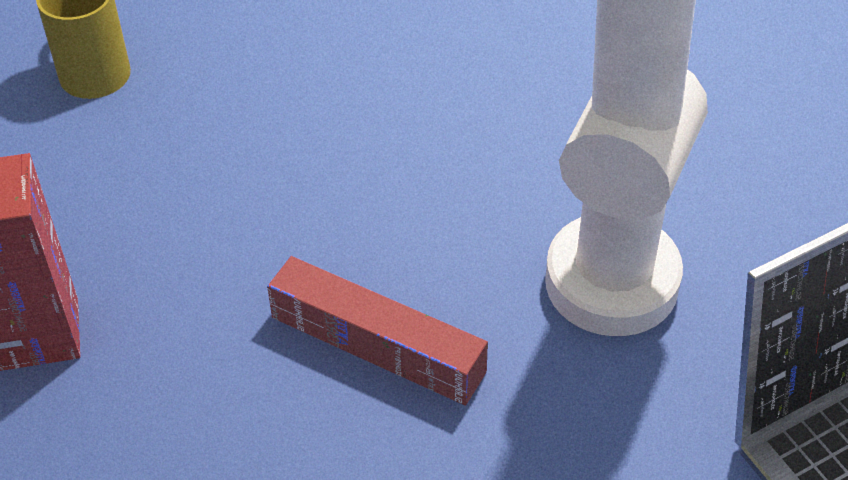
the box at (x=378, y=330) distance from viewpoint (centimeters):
115
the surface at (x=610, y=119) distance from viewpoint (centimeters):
104
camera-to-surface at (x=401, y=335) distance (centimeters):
115
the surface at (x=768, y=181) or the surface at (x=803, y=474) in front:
surface at (x=803, y=474)
